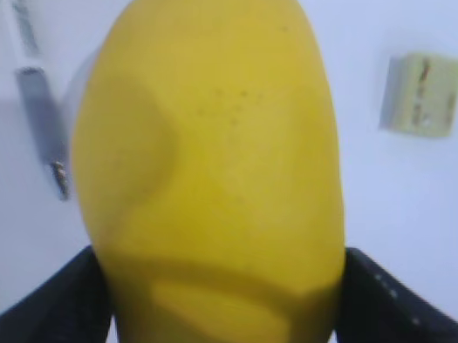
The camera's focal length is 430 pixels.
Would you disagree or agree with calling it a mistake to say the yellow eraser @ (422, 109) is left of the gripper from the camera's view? agree
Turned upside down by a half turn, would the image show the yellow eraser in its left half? yes
